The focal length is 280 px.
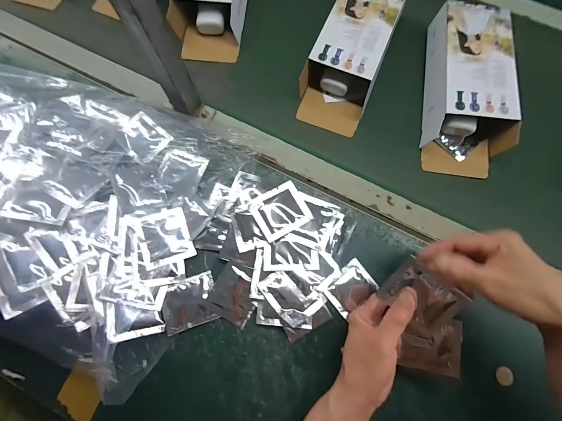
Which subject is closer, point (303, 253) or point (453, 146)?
point (303, 253)

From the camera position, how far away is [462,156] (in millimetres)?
421

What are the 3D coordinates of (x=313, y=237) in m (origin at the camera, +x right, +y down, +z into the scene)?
(0.042, 0.036, 0.374)

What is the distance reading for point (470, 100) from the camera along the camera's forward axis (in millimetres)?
387

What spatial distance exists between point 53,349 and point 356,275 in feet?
1.27

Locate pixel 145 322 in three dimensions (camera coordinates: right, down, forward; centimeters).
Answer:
(-16.7, 13.9, 35.0)

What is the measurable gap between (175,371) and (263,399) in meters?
0.12

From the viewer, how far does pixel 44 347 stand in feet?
1.11

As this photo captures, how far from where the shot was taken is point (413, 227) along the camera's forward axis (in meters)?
0.40

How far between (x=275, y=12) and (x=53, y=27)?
425mm

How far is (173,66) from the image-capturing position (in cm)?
35.4

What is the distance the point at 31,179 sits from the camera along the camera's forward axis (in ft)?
1.14

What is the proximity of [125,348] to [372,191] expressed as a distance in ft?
1.27

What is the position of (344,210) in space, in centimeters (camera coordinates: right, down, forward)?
(9.0, 0.0, 40.2)

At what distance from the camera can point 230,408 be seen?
1.129 ft

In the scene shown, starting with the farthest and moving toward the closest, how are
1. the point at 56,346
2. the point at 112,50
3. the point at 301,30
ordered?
the point at 112,50, the point at 301,30, the point at 56,346

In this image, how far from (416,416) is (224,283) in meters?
0.28

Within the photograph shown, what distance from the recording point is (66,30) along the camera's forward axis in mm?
541

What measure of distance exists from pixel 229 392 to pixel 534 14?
2.510ft

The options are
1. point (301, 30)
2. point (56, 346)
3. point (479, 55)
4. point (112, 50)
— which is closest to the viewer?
point (56, 346)

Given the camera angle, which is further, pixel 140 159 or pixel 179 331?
pixel 140 159

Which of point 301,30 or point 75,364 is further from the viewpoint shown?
point 301,30

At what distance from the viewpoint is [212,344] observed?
14.34 inches
